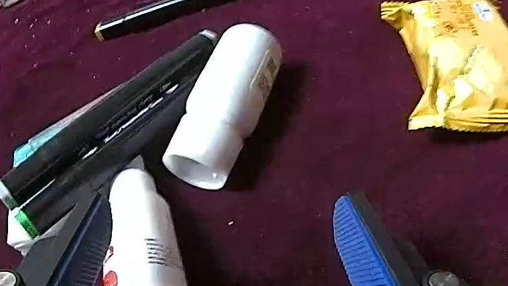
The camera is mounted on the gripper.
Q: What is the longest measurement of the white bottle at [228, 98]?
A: Around 8.1 centimetres
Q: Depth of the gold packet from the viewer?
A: Around 14.4 centimetres
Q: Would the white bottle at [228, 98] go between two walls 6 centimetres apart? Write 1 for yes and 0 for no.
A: 1
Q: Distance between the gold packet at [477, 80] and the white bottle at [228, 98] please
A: Around 10.7 centimetres
